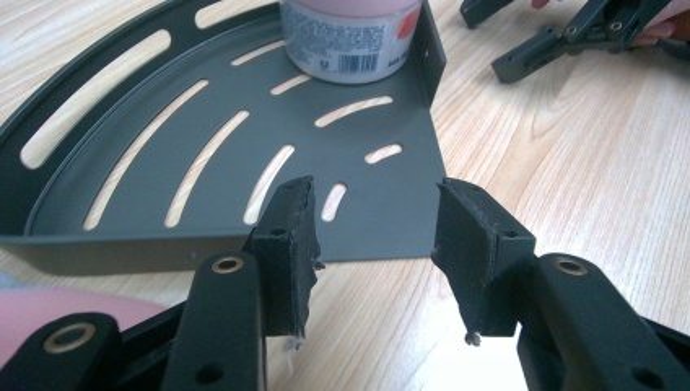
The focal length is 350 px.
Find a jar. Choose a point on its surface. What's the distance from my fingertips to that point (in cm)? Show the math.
Where the fingertips would meet: at (375, 219), depth ≈ 11.4 cm
Jar: at (350, 41), depth ≈ 20.8 cm
Forward = object depth − fingertip depth = 20.8 − 11.4 = 9.4 cm
Right of the fingertips ≈ -0.6 cm
Down from the fingertips ≈ -9.8 cm
Distance = √(forward² + right² + down²) = √(9.4² + (-0.6)² + (-9.8)²) = 13.6 cm
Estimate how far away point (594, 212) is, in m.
0.204
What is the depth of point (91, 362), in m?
0.051
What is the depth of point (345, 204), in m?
0.194
